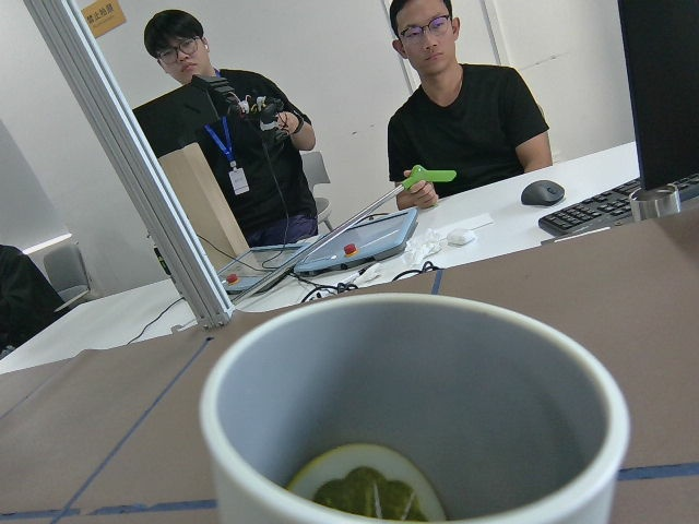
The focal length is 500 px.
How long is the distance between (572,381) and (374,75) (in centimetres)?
257.4

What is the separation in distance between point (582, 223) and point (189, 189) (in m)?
1.101

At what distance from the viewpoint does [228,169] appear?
1.819m

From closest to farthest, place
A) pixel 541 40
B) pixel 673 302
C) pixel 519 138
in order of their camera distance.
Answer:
pixel 673 302 → pixel 519 138 → pixel 541 40

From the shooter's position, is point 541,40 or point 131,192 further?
point 541,40

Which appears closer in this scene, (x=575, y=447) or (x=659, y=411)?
(x=575, y=447)

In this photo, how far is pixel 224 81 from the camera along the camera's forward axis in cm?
145.8

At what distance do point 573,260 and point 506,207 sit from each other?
55.6cm

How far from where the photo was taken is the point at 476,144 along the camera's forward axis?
1526mm

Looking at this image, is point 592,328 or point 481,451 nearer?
point 481,451

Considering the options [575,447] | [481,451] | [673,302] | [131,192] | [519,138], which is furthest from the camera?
[519,138]

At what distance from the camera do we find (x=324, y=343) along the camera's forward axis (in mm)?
141

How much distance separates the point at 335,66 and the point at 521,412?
8.556 ft

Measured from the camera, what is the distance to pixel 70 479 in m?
0.622

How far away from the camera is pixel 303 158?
6.502ft

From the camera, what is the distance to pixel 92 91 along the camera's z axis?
737 millimetres

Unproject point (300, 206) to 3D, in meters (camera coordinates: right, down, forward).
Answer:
(-0.187, -0.200, 1.889)

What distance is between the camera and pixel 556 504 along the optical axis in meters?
0.102

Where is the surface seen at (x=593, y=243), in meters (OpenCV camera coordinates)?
(0.314, -0.021, 0.653)

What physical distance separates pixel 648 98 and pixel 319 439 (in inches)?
25.39

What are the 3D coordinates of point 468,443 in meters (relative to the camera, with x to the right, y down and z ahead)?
(0.033, 0.051, 0.140)

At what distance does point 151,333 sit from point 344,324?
4.312ft

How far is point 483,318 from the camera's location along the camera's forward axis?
0.136m
